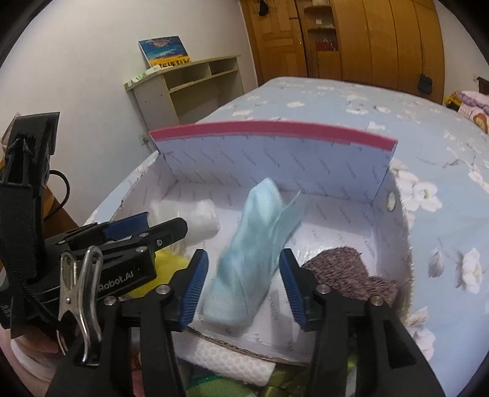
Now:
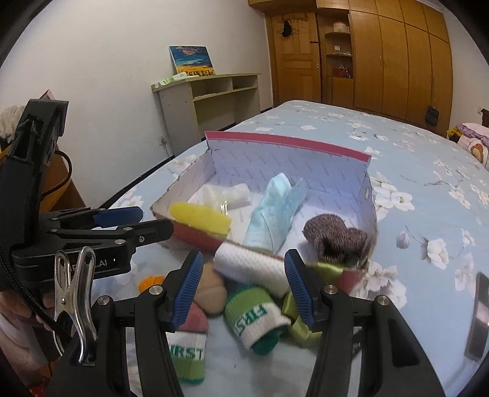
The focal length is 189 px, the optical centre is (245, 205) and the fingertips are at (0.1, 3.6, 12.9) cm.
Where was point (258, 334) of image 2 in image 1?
out of view
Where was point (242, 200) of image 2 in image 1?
[206, 228]
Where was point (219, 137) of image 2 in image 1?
[168, 136]
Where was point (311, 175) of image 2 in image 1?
[303, 173]
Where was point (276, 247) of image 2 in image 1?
[253, 308]
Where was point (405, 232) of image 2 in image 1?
[438, 249]
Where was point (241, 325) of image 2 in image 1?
out of view
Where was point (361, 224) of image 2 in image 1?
[382, 246]
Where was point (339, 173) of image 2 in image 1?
[345, 168]
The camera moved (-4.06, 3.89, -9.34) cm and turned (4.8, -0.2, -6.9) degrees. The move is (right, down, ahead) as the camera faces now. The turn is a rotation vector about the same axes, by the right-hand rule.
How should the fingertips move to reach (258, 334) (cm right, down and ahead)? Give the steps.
In image 1: out of view, so can't triangulate
Estimated depth ~ 12.7 cm
Right of the camera ~ 1.1 cm
Down from the camera ~ 10.6 cm
From the fingertips = (right, down, depth) - fingertips = (1.1, 10.6, 12.7) - (0.1, 3.6, 12.9) = (1.0, 7.0, -0.2) cm
Between the fingers? no
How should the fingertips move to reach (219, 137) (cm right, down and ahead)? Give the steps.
In image 1: (168, 136)
Lens distortion: too large to triangulate
Estimated depth ~ 30.7 cm
Right of the camera ~ -4.4 cm
Down from the camera ~ -11.6 cm
From the fingertips = (right, down, depth) - fingertips = (-4.4, -11.6, 30.7) - (0.1, 3.6, 12.9) = (-4.5, -15.2, 17.8) cm
Between the fingers? no
